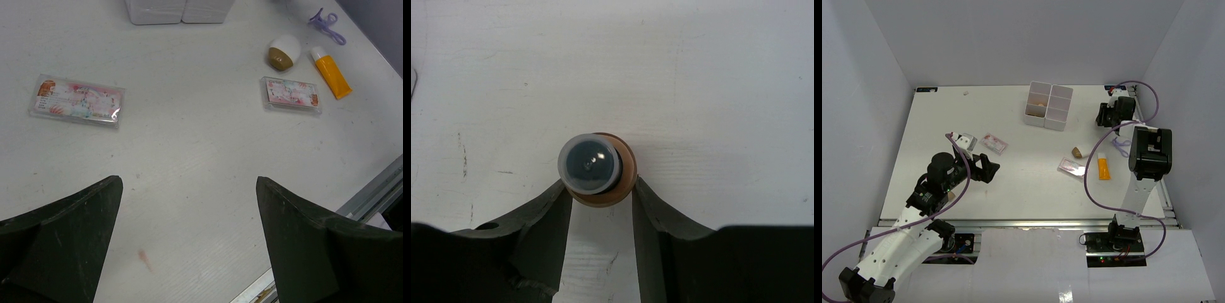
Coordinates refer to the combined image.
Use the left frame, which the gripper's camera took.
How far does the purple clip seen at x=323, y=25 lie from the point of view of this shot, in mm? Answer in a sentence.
I'd estimate 554 millimeters.
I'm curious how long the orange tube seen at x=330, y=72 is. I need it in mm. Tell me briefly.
116 millimeters, roughly.
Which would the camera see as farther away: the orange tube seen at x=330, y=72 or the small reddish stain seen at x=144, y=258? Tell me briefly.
The orange tube.
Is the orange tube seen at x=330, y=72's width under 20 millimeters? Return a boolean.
False
